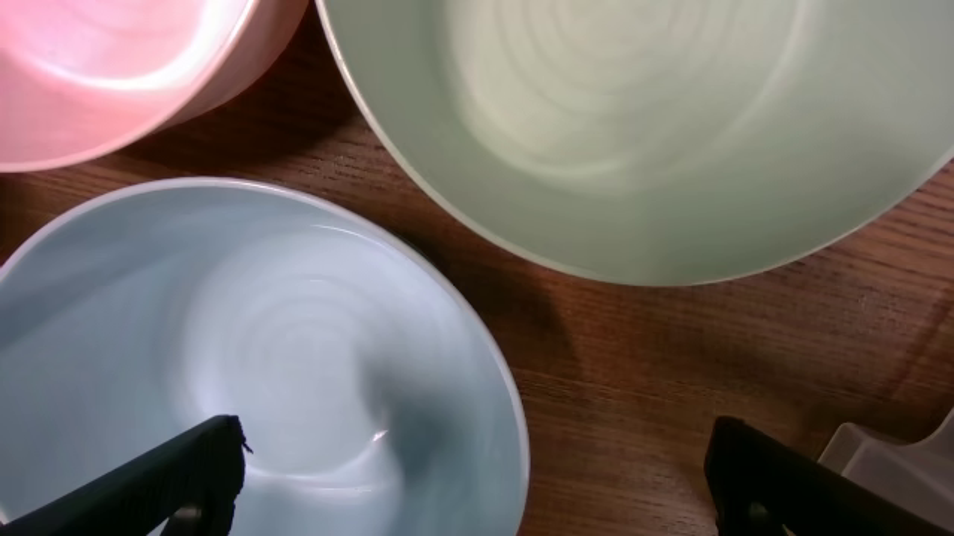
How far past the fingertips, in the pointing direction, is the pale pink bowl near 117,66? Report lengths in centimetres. Around 6.6 cm forward.
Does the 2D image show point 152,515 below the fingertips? Yes.
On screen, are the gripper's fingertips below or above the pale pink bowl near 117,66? In the camera image, the gripper's fingertips are below the pale pink bowl near 117,66.
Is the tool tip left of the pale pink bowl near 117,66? No
